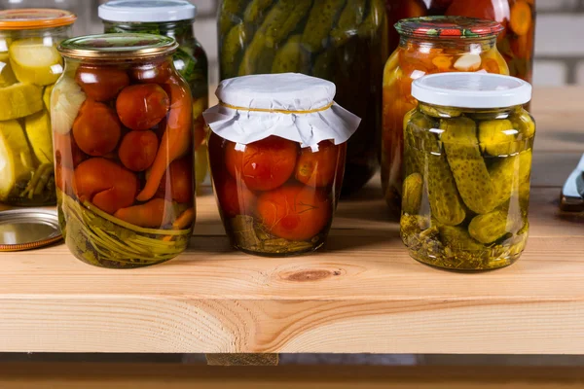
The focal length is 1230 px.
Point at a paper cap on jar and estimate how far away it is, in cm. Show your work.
Pixel: (279, 110)
Edges: (209, 108), (359, 120)
Size in the image = sqrt((359 - 209)^2 + (120 - 108)^2) = 150 px
Actual size: about 11.0 cm
Depth = focal length * actual size / size in the image = 1230 * 11.0 / 150 = 90.2 cm
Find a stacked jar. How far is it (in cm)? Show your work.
Pixel: (123, 151)
Edges: (117, 34), (128, 265)
Size in the image = sqrt((128 - 117)^2 + (265 - 34)^2) = 231 px
Actual size: about 16.6 cm
Depth = focal length * actual size / size in the image = 1230 * 16.6 / 231 = 88.4 cm
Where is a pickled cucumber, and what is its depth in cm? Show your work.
Pixel: (467, 163)
Edges: (453, 118), (483, 213)
Size in the image = sqrt((483 - 453)^2 + (213 - 118)^2) = 100 px
Actual size: about 7.0 cm
Depth = focal length * actual size / size in the image = 1230 * 7.0 / 100 = 86.1 cm
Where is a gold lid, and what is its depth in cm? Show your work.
Pixel: (118, 47)
Edges: (57, 48), (177, 45)
Size in the image = sqrt((177 - 57)^2 + (48 - 45)^2) = 120 px
Actual size: about 8.5 cm
Depth = focal length * actual size / size in the image = 1230 * 8.5 / 120 = 87.1 cm
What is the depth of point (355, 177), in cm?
107.5
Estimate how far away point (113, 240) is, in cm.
89.7
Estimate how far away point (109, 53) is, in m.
0.855
